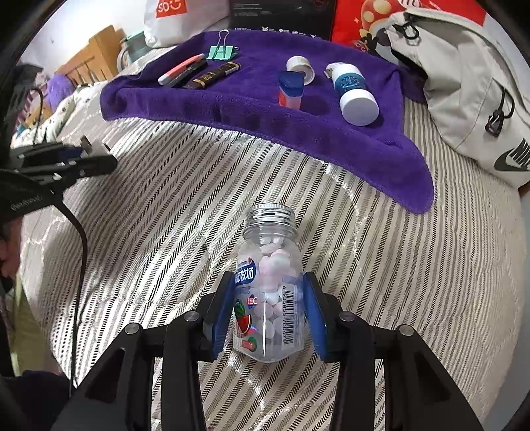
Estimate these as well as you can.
[request] Before I pick it up, is the bottle seen at (x=269, y=331) wider than 2.1 centimetres?
(A) No (B) Yes
[reply] (B)
[request] Who is nearer to the camera, the towel seen at (x=241, y=102) or the bottle seen at (x=269, y=331)?
(A) the towel (B) the bottle
[reply] (B)
